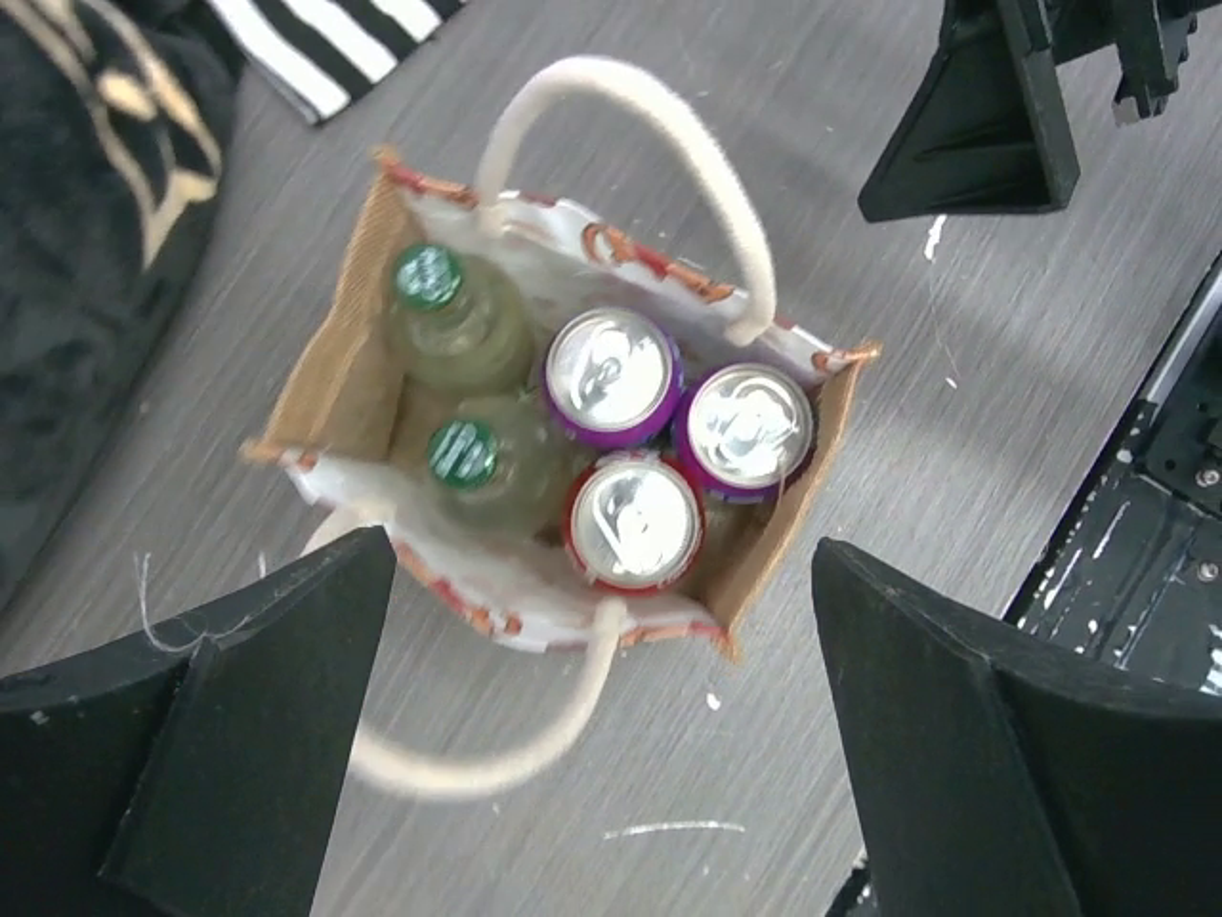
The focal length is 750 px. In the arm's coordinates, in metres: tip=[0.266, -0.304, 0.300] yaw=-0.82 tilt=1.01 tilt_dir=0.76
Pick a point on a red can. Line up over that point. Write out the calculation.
Red can: pixel (634, 520)
Going straight down, the gripper lands at: (609, 553)
Offset right in the image ≈ 0.012 m
Offset up in the image ≈ 0.014 m
Image right, in the arm's axes = (cos(yaw), sin(yaw)) = (cos(-0.82), sin(-0.82)) = (0.682, -0.731)
Image up, in the arm's axes = (-sin(yaw), cos(yaw)) = (0.731, 0.682)
Move = offset right · image right + offset up · image up = 0.012 · (0.682, -0.731) + 0.014 · (0.731, 0.682) = (0.018, 0.001) m
New position = tip + move = (0.266, -0.304) + (0.018, 0.001) = (0.284, -0.303) m
Length of the move = √(0.018² + 0.001²) = 0.018 m
Already lined up (within 0.02 m)? 0.018 < 0.02, so yes
